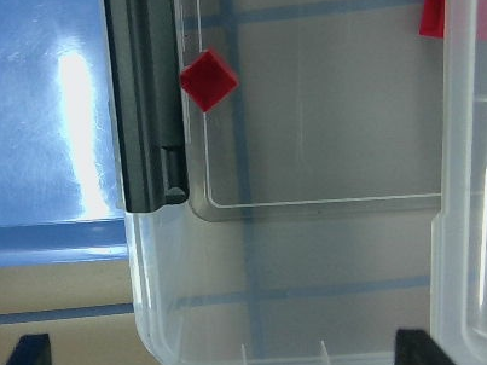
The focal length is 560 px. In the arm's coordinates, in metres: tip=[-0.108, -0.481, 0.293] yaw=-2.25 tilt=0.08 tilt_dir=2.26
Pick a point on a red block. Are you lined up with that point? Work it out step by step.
Red block: pixel (209, 80)
Going straight down, the gripper lands at: (200, 143)
Error right in the picture ≈ 0.007 m
Error up in the picture ≈ 0.055 m
Picture right, in the arm's axes = (cos(yaw), sin(yaw)) = (cos(-2.25), sin(-2.25)) = (-0.628, -0.778)
Picture up, in the arm's axes = (-sin(yaw), cos(yaw)) = (0.778, -0.628)
Move = error right * picture right + error up * picture up = 0.007 * (-0.628, -0.778) + 0.055 * (0.778, -0.628) = (0.038, -0.040) m
New position = tip + move = (-0.108, -0.481) + (0.038, -0.040) = (-0.070, -0.521) m
Distance to move = sqrt(0.038^2 + (-0.040)^2) = 0.055 m
Lined up (within 0.02 m)? 0.055 >= 0.02, so no
